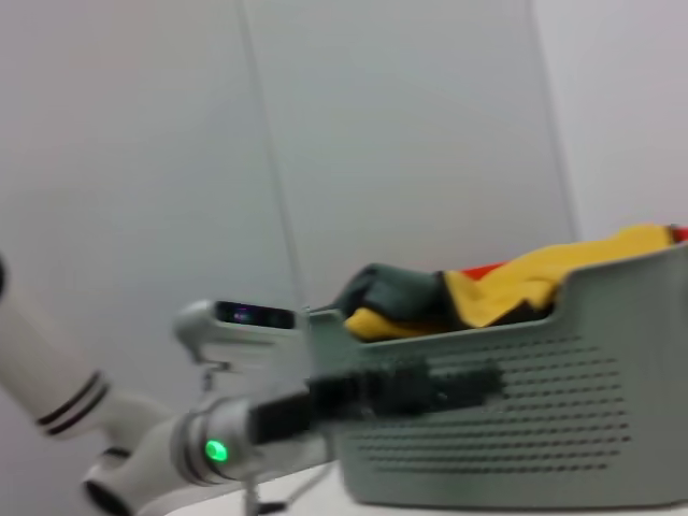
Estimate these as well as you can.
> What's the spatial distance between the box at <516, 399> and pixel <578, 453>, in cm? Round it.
6 centimetres
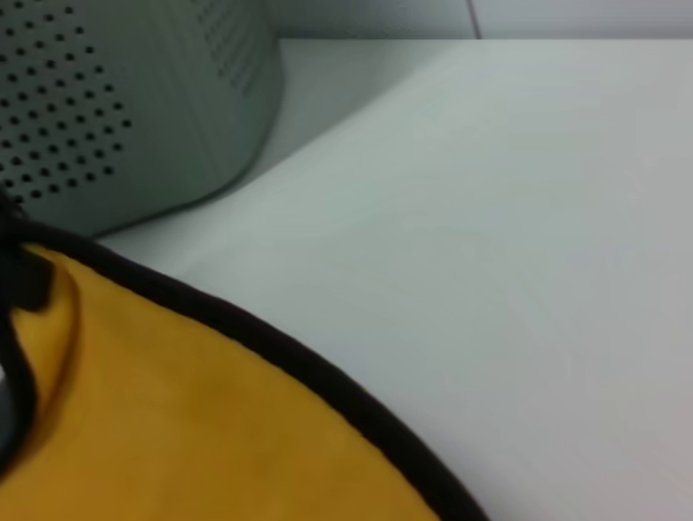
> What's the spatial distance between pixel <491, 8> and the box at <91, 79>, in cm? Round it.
25 centimetres
